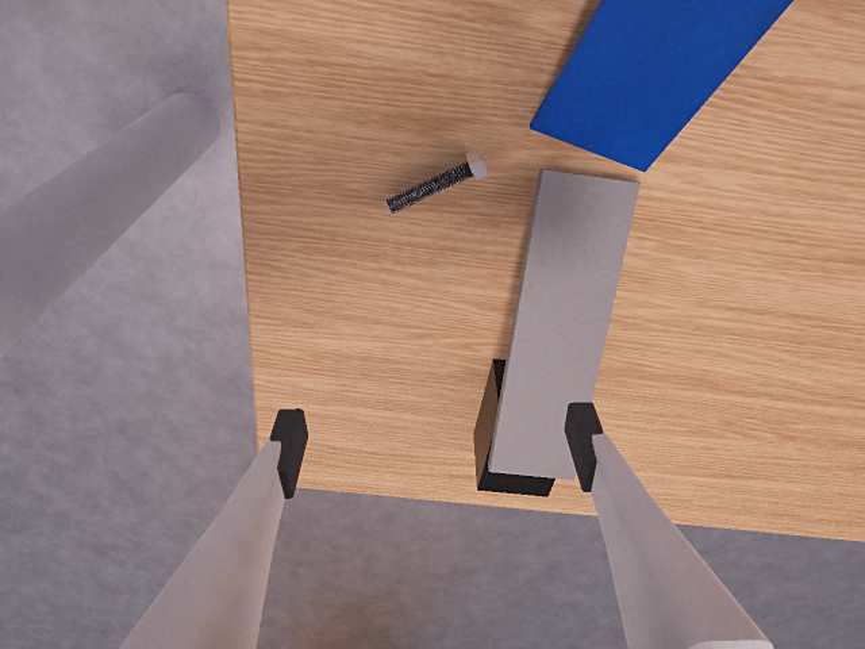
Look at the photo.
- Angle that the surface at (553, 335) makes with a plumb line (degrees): 69
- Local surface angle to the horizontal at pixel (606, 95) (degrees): 21
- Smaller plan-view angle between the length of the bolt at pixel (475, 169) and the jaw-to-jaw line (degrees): 25
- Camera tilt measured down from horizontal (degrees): 54
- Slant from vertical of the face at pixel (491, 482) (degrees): 90
